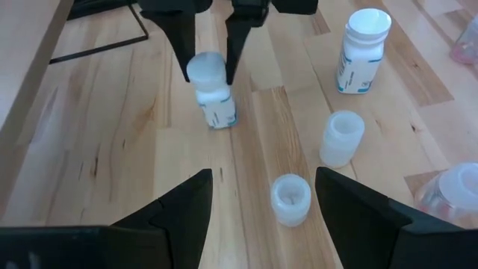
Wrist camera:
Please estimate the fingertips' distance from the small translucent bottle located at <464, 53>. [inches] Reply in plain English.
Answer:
Close to 12.7 inches.
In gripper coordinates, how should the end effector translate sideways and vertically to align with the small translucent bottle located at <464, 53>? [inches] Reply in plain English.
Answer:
Move 9.8 inches right and 2.0 inches up.
